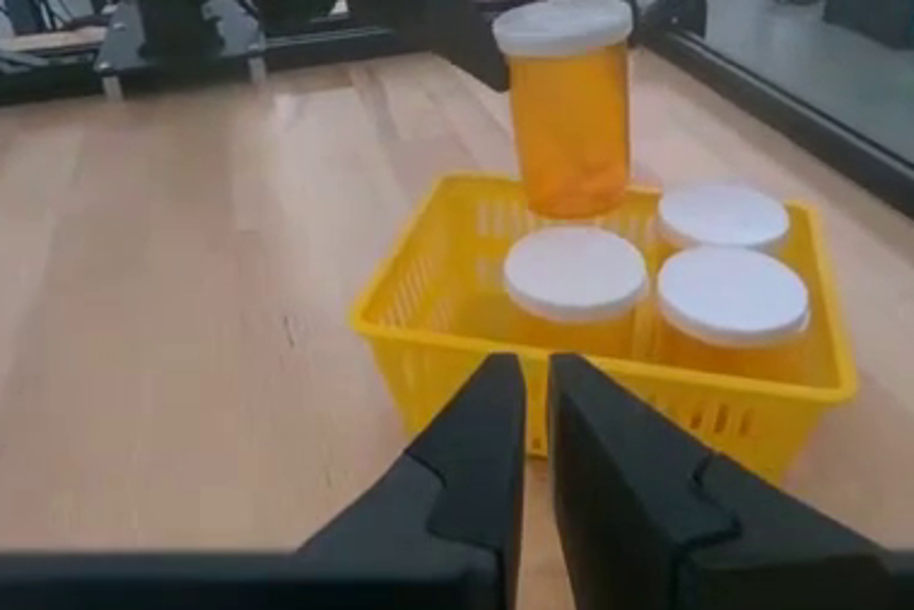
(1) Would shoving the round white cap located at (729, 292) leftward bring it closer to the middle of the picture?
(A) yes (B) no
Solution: (A) yes
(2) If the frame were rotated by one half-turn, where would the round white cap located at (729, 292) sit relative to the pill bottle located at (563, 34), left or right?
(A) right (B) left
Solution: (B) left
